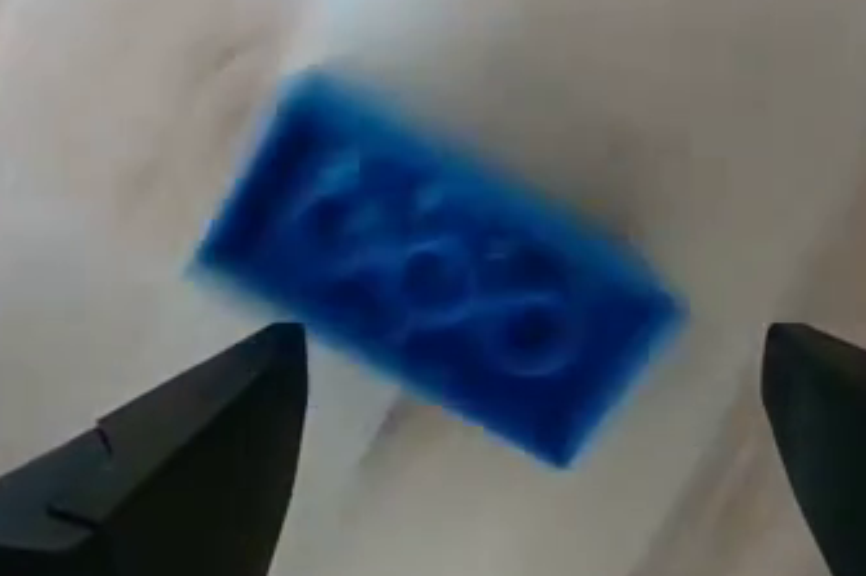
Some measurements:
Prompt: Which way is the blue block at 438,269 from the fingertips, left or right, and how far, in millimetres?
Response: left: 12 millimetres

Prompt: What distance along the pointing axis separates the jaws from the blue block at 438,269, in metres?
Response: roughly 0.016 metres

